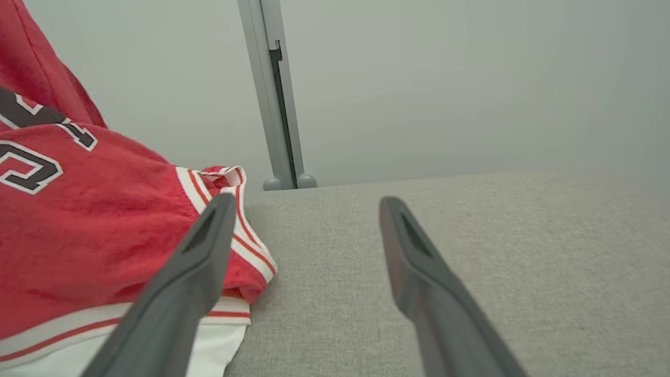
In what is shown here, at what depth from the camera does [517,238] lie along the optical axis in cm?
30.7

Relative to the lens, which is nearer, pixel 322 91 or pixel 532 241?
pixel 532 241

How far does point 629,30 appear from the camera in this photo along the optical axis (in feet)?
1.88

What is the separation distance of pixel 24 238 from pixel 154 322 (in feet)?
0.55

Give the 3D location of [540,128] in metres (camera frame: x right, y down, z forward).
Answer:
(0.358, -0.106, 0.658)

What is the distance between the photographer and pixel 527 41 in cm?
59.3

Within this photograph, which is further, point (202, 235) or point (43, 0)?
point (43, 0)

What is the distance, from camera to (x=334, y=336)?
0.760 feet

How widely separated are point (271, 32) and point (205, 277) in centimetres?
60.5

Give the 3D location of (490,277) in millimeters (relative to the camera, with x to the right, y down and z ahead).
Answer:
(111, 63, 270)

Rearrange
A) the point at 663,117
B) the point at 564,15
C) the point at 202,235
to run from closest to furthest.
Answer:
the point at 202,235 → the point at 564,15 → the point at 663,117

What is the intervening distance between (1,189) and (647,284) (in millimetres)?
391

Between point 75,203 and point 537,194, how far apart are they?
1.266 ft

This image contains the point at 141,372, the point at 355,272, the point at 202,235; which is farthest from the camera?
the point at 355,272

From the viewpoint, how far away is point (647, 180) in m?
0.69

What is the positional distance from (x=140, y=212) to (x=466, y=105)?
1.890ft

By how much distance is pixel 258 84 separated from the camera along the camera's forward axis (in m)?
0.65

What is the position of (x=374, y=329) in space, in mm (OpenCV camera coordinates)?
(25, 89, 235)

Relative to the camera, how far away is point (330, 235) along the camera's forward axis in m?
0.33

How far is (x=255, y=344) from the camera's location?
230 millimetres

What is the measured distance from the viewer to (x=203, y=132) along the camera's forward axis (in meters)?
0.69

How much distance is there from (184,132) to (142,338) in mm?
690

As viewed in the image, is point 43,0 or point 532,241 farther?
point 43,0
